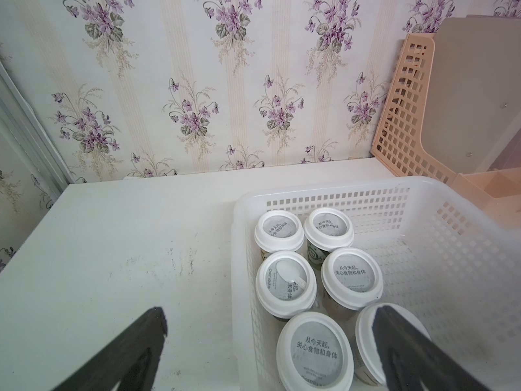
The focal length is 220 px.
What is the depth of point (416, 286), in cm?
33.7
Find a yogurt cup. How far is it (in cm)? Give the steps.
Location: (315, 354)
Opposite edges: (276, 351), (351, 351)
Size in pixels = 351 - 276 = 75 px
True size ~ 6.9 cm
Depth = focal length * true size / size in pixels = 220 * 6.9 / 75 = 20.2 cm
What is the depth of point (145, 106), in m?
0.487
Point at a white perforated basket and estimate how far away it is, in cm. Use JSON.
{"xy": [499, 314], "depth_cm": 27.7}
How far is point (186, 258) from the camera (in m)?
0.371
